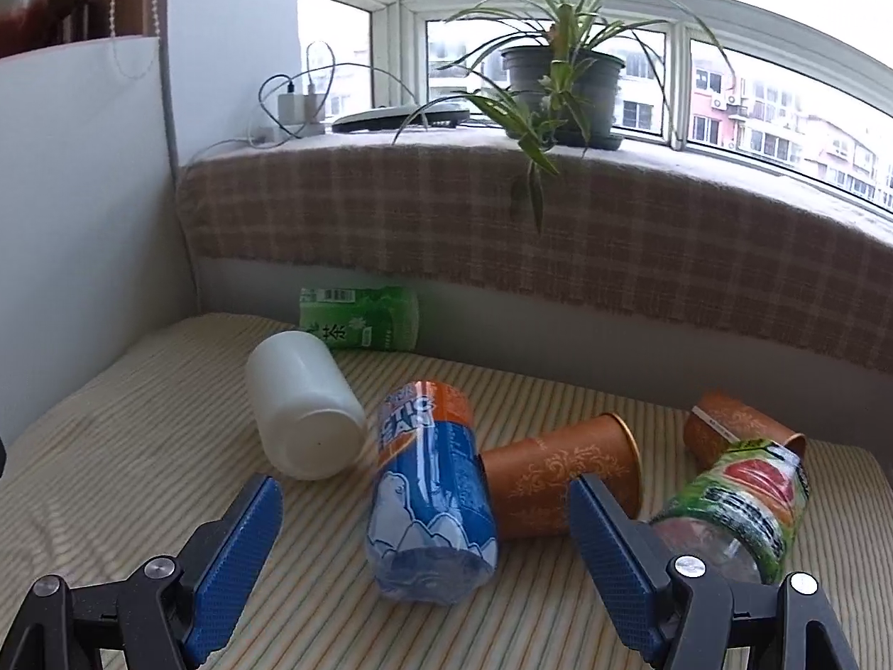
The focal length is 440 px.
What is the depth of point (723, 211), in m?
0.283
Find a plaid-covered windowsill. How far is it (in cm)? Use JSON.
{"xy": [576, 231], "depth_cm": 34.4}
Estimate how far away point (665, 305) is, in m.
0.343
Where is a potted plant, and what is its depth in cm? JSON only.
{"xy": [558, 81], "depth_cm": 28.4}
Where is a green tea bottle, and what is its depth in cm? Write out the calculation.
Position in the image: (363, 317)
Endpoints: (299, 318), (419, 318)
Size in pixels = 419 − 299 = 120 px
Physical size ≈ 11.2 cm
Depth = focal length × physical size ÷ size in pixels = 440 × 11.2 ÷ 120 = 41.1 cm
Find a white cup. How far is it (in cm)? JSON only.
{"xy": [304, 404], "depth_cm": 25.1}
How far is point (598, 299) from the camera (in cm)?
36.6
